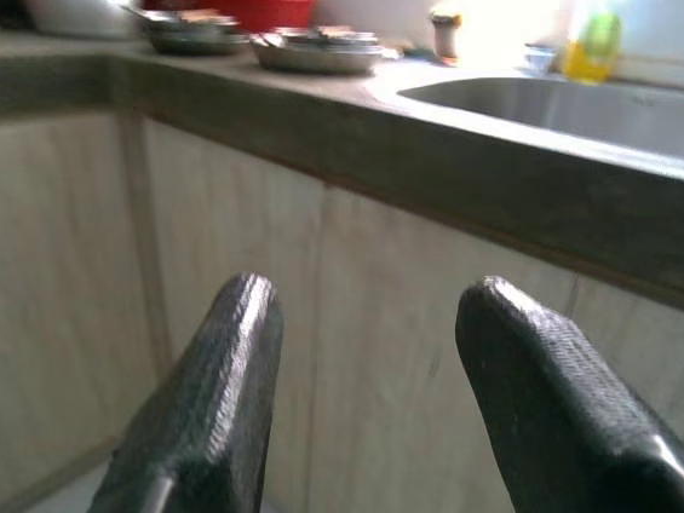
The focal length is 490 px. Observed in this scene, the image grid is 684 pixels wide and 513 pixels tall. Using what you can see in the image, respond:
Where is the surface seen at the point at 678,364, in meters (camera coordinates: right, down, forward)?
(0.240, 0.077, 0.358)

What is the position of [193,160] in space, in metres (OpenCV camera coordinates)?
(-0.218, -0.141, 0.712)

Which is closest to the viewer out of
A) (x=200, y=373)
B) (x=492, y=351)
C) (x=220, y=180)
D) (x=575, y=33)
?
(x=200, y=373)

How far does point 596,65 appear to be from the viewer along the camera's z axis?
778 millimetres

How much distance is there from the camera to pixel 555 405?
65mm

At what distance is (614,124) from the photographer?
2.567 feet

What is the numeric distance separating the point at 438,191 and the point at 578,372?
38.0 cm

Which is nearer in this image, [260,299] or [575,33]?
[260,299]

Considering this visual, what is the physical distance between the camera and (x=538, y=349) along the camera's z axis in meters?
0.07

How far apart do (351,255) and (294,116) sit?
0.16 meters

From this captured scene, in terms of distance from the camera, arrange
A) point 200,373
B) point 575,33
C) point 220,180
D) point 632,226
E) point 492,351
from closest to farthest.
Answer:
point 200,373
point 492,351
point 632,226
point 220,180
point 575,33

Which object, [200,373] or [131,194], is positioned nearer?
[200,373]

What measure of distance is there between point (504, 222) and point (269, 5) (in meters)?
0.77

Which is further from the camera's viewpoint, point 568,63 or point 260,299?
point 568,63

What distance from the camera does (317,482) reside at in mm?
800

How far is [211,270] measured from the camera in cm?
79.0

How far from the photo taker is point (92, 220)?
0.81 metres

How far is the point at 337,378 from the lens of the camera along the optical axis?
2.142 feet

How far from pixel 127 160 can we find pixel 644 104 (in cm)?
82.3

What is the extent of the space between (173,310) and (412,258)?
609 millimetres

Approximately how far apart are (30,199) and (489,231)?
0.68 metres

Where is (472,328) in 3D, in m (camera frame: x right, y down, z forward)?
(0.026, 0.014, 0.098)

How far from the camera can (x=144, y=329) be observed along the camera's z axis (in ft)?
3.20
